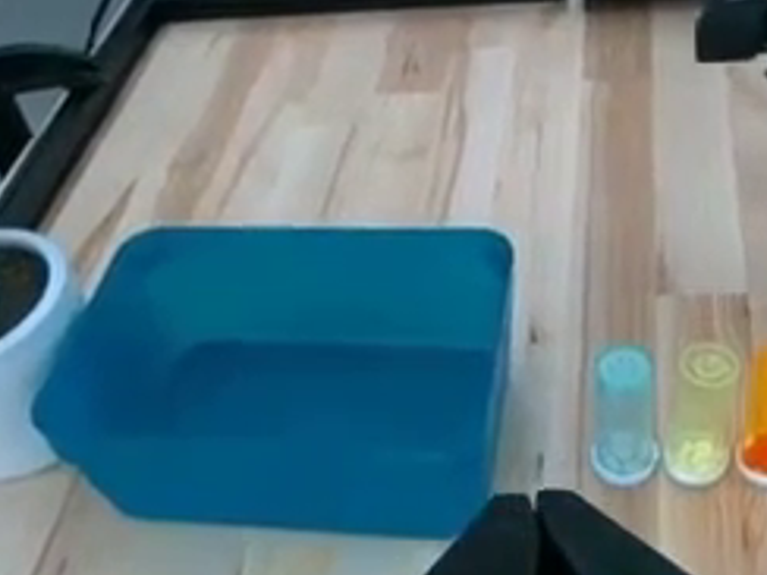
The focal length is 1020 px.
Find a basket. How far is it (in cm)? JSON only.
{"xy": [278, 369], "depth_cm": 49.1}
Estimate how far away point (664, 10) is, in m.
0.681
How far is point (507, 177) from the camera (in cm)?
57.7
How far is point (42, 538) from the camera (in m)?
0.441
